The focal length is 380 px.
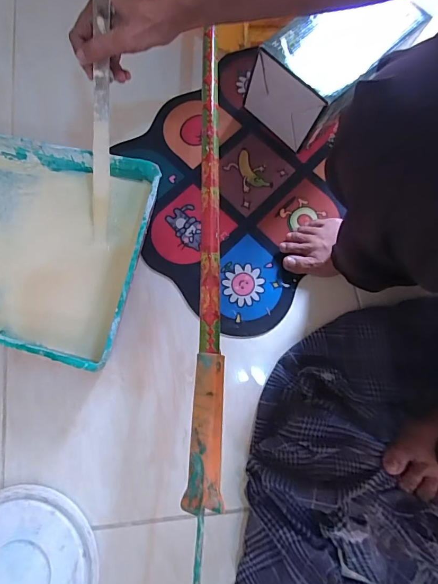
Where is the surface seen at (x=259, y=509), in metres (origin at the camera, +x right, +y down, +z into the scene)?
(0.040, 0.241, 0.479)

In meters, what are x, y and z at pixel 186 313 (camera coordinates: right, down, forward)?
(-0.051, 0.023, 0.536)

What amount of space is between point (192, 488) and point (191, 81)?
0.641 meters

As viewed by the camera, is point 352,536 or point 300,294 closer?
point 352,536

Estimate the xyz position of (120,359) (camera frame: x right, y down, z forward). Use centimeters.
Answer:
(-13.8, 8.4, 51.1)

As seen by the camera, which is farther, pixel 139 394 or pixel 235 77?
pixel 235 77

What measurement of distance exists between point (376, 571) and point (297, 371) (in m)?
0.213

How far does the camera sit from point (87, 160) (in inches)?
19.34

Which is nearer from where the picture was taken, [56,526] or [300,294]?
[56,526]

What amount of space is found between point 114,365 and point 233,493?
0.216 meters

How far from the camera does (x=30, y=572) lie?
45.3cm

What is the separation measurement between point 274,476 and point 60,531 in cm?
26.0

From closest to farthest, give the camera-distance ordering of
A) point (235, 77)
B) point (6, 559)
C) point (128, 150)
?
point (6, 559)
point (128, 150)
point (235, 77)

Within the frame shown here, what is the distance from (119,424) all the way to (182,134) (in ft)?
1.464

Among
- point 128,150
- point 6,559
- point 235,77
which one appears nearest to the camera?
point 6,559

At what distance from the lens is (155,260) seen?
54.0 cm

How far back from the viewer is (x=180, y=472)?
504mm

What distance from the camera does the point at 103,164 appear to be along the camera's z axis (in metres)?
0.438

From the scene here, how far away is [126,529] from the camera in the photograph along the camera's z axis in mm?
482

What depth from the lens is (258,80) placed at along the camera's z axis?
21.11 inches

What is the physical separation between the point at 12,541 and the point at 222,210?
49.8cm

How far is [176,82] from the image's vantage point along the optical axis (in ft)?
2.127

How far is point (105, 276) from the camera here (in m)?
0.509
